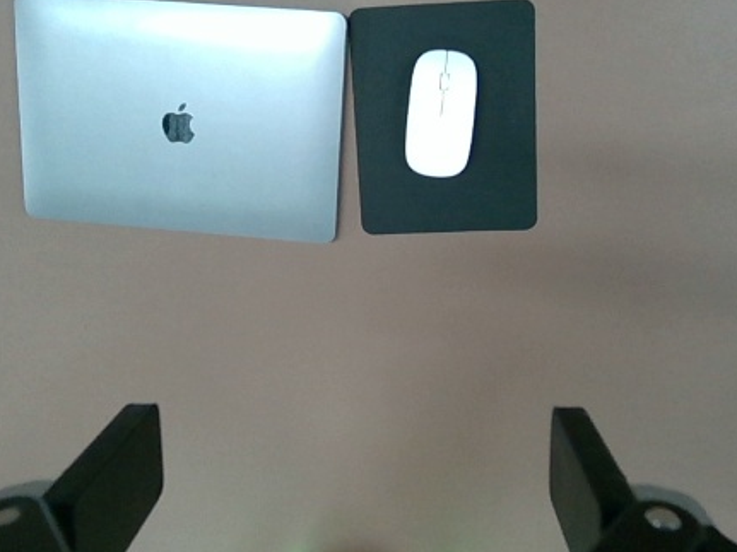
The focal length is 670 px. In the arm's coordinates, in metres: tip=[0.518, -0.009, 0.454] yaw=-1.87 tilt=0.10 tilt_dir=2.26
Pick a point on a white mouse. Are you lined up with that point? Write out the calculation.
White mouse: pixel (443, 81)
Spot straight below the gripper: (414, 171)
Offset right in the picture ~ 0.027 m
Offset up in the picture ~ 0.083 m
Picture right, in the arm's axes = (cos(yaw), sin(yaw)) = (cos(-1.87), sin(-1.87)) = (-0.295, -0.956)
Picture up, in the arm's axes = (-sin(yaw), cos(yaw)) = (0.956, -0.295)
Move = offset right * picture right + offset up * picture up = 0.027 * (-0.295, -0.956) + 0.083 * (0.956, -0.295) = (0.071, -0.050) m
Target = tip + move = (0.518, -0.009) + (0.071, -0.050) = (0.589, -0.059) m
Length of the move = sqrt(0.071**2 + (-0.050)**2) = 0.087 m
Lined up (within 0.02 m)? 0.087 >= 0.02, so no
